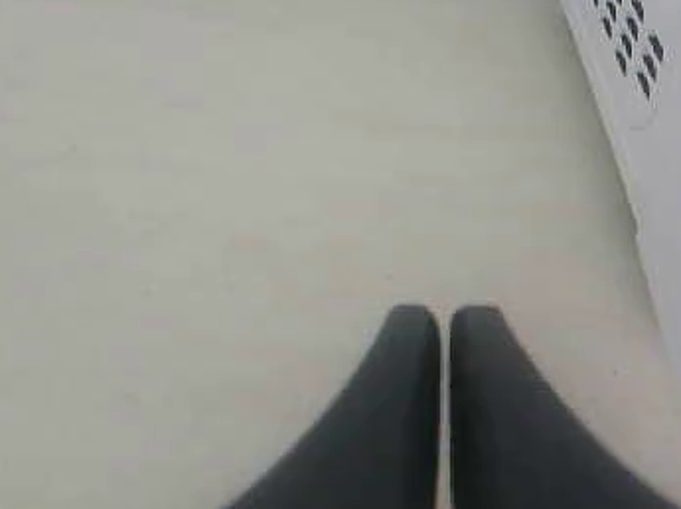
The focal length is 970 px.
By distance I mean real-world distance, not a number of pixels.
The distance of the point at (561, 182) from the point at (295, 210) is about 14 cm.
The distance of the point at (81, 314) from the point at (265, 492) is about 32 cm.
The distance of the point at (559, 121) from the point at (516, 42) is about 10 cm.
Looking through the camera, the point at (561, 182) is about 49 cm away.
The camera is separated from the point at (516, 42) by 61 cm.
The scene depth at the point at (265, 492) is 8 cm.
